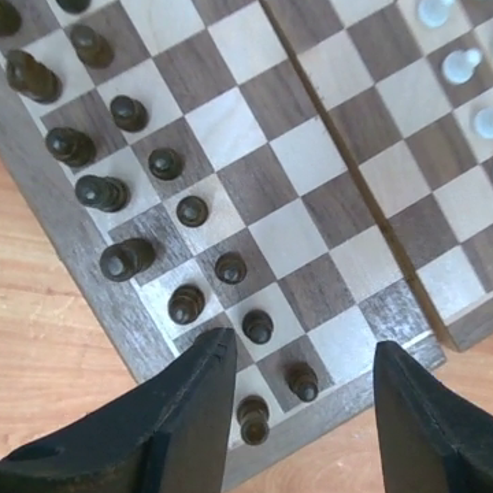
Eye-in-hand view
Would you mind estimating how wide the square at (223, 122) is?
2.9 cm
